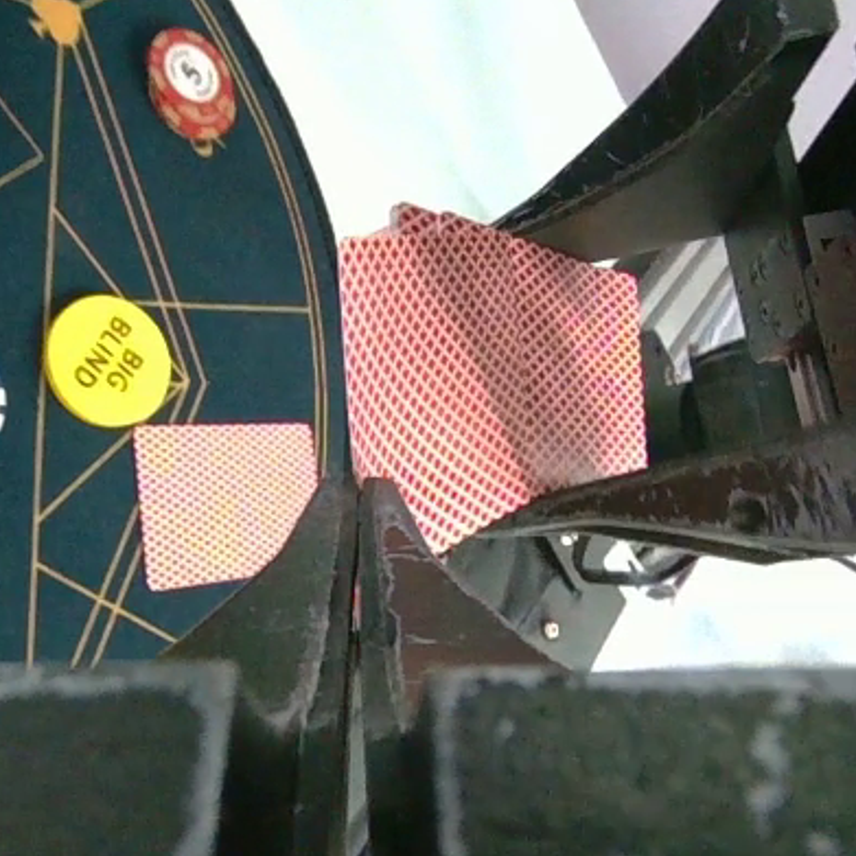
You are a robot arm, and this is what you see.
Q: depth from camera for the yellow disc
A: 35.5 cm
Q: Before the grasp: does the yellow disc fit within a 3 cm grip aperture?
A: No
